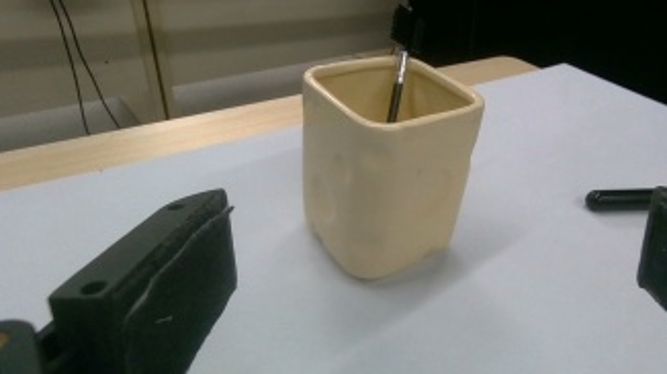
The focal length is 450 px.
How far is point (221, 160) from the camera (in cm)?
35.7
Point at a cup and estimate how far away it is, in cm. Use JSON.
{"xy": [385, 170], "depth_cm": 21.6}
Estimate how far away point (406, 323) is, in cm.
24.6
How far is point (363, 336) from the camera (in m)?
0.236
